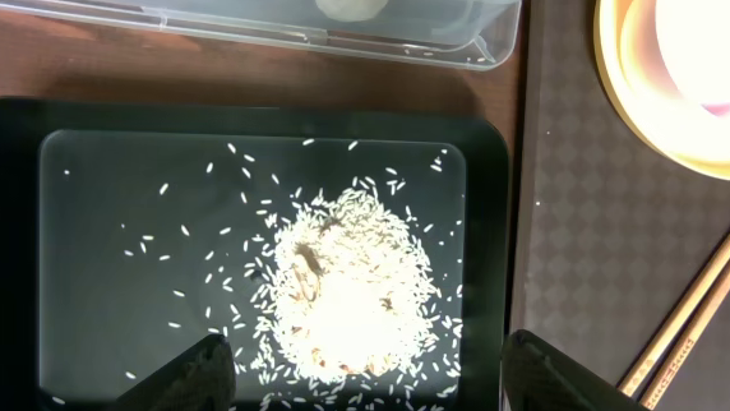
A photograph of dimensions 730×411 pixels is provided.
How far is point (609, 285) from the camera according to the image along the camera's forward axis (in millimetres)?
259

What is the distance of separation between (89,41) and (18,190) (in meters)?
0.09

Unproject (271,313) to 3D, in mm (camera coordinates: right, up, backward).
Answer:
(-55, -63, -243)

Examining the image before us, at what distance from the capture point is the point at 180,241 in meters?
0.24

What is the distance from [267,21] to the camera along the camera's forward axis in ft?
0.77

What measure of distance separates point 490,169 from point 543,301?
0.09 meters

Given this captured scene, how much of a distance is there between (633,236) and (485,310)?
0.358 feet

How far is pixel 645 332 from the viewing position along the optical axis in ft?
0.86

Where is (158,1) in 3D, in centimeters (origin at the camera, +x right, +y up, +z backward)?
(-11.3, 11.2, -22.6)

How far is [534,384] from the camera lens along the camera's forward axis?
0.07 metres

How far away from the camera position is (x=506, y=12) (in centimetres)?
24.4

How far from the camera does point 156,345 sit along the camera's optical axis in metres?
0.24

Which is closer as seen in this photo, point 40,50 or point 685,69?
point 40,50

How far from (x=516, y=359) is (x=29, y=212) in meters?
0.26

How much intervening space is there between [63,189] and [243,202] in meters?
0.10

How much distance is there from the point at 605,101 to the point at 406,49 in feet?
0.42

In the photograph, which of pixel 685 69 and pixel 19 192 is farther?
pixel 685 69

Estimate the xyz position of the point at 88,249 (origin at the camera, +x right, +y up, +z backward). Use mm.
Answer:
(-158, -25, -235)

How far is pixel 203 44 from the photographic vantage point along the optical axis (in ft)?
0.79

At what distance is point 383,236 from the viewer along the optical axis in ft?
0.81
